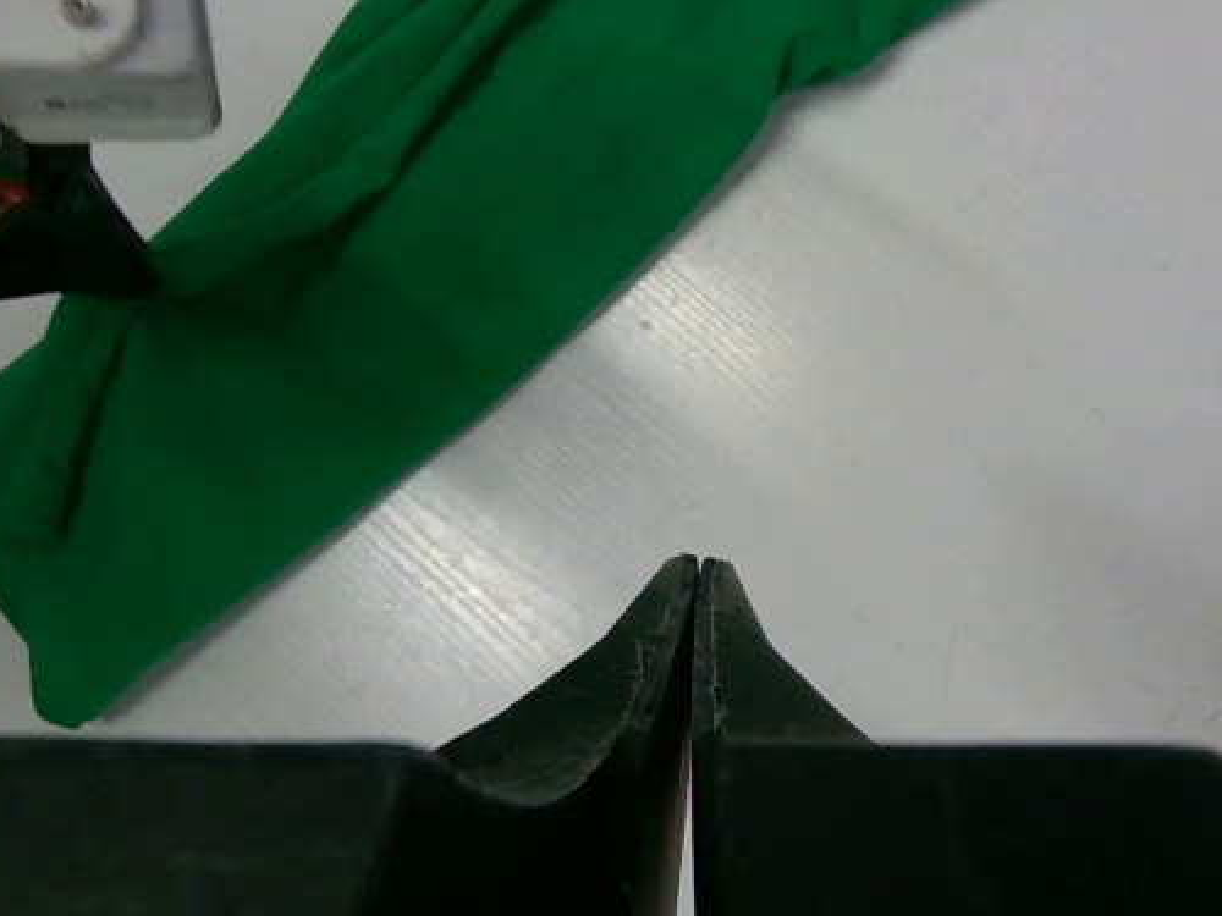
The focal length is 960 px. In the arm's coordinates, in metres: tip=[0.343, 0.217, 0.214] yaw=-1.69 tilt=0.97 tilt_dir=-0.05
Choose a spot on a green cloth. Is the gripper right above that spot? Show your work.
Green cloth: at (570, 52)
Going straight down, the gripper lands at: (783, 562)
Error right in the image ≈ -0.077 m
Error up in the image ≈ 0.187 m
Image right, in the arm's axes = (cos(yaw), sin(yaw)) = (cos(-1.69), sin(-1.69)) = (-0.119, -0.993)
Image up, in the arm's axes = (-sin(yaw), cos(yaw)) = (0.993, -0.119)
Move = error right × image right + error up × image up = -0.077 × (-0.119, -0.993) + 0.187 × (0.993, -0.119) = (0.195, 0.054) m
Goal = tip + move = (0.343, 0.217) + (0.195, 0.054) = (0.538, 0.271) m
Distance to move = √(0.195² + 0.054²) = 0.202 m
Lined up (within 0.02 m)? 0.202 ≥ 0.02, so no
